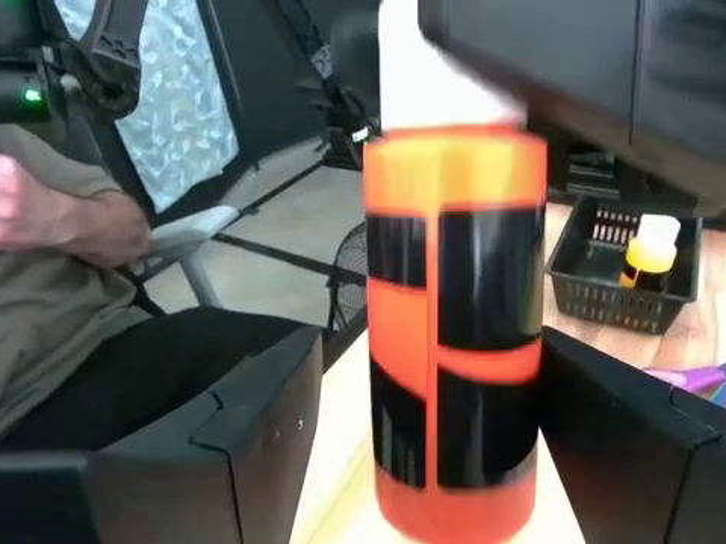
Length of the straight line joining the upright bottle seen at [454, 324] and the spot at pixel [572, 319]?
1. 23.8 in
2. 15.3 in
2. 15.3 in

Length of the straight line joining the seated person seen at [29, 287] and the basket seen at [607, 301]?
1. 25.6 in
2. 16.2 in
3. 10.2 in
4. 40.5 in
1. 25.6 in

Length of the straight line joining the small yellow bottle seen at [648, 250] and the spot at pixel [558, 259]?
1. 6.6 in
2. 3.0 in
2. 3.0 in

